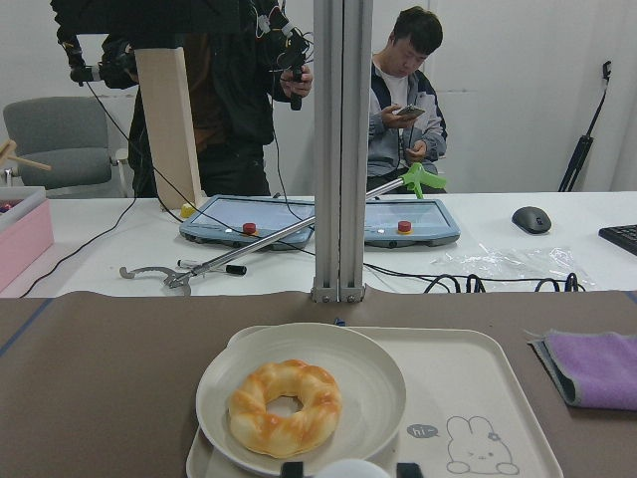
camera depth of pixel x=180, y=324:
580 mm
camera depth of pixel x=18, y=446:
412 mm
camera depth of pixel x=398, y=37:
1960 mm
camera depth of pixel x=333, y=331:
523 mm
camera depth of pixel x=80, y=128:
2293 mm
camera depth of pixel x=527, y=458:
397 mm
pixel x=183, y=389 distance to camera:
476 mm
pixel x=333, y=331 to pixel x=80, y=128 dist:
2239 mm
